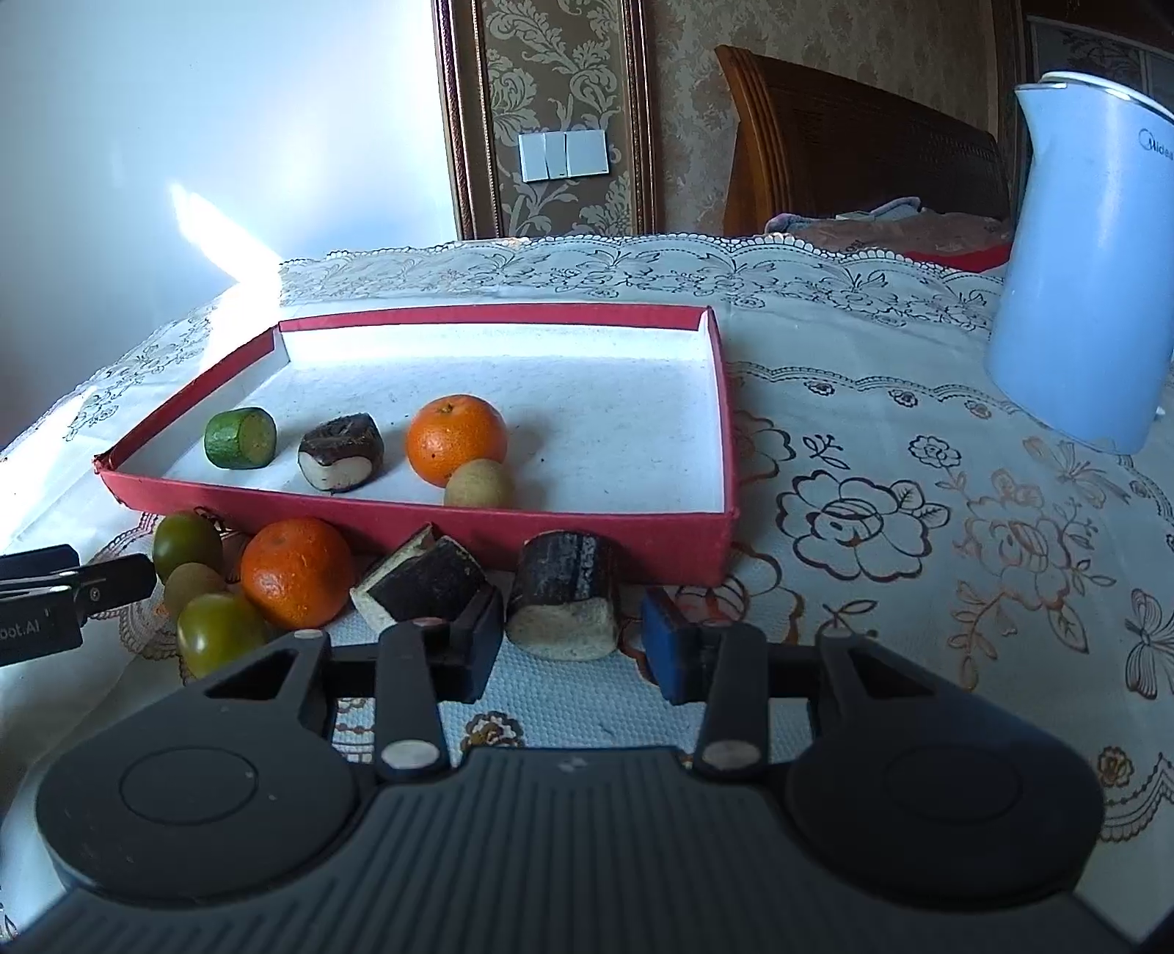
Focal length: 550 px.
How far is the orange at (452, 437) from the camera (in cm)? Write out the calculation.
Actual size ~ 4.3 cm
Edges: (407, 456), (501, 417)
Size in pixels = sqrt((501 - 407)**2 + (456 - 417)**2) = 102 px
Distance from the camera = focal length * actual size / size in pixels = 550 * 4.3 / 102 = 23.2 cm
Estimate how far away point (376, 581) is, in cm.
15.4
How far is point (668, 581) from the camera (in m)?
0.183
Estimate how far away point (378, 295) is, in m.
0.505
